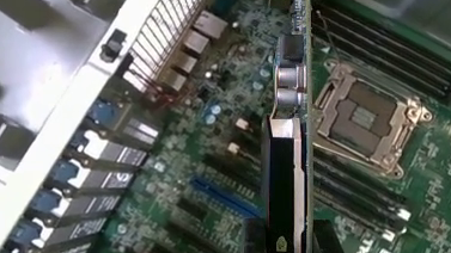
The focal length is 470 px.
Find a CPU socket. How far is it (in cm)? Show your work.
Pixel: (366, 125)
Edge pixels: (351, 158), (382, 91)
Apparent span = √((382 - 351)² + (158 - 91)²) = 74 px
True span ≈ 6.4 cm
Distance = focal length × true span / apparent span = 470 × 6.4 / 74 = 40.6 cm
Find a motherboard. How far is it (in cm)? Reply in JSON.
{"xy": [427, 139], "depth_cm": 39.8}
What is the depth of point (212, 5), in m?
0.411
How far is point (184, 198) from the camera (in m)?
0.385
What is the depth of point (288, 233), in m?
0.152
